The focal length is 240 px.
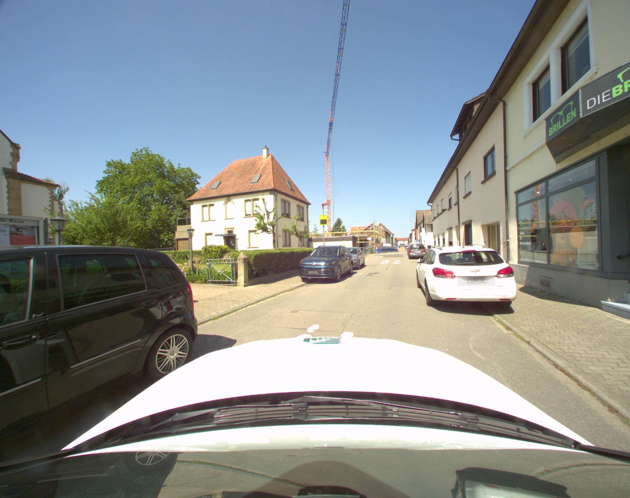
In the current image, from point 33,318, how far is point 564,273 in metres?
9.31

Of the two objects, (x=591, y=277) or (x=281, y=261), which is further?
(x=281, y=261)

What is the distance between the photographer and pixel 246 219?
2646 centimetres

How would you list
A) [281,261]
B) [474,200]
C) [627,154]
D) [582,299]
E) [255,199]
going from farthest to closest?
[255,199] → [474,200] → [281,261] → [582,299] → [627,154]

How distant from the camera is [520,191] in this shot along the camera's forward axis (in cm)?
808

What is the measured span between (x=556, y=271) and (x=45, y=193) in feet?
136

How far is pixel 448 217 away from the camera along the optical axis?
2140 cm

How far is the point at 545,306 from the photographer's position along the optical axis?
17.8 feet

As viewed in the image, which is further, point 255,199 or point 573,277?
point 255,199

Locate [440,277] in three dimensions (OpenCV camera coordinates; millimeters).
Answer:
(2758, 680, 5364)

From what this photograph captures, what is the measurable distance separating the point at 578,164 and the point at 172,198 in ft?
153

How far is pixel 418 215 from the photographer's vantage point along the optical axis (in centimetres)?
5962

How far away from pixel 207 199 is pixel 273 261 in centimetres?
2112

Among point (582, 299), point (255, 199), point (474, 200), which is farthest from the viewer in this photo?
point (255, 199)

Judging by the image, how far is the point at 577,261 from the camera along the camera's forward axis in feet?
19.8

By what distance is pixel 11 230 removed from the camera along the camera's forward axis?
3.99 m

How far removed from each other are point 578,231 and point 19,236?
11.8 meters

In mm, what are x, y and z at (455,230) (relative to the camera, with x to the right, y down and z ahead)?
(10586, -1344, 18279)

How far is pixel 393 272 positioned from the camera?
13512 mm

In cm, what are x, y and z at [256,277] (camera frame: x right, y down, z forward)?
(-269, 128, 1012)

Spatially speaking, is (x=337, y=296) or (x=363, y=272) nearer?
(x=337, y=296)

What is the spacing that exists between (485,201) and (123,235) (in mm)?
19170

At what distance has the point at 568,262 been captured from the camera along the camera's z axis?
21.3ft
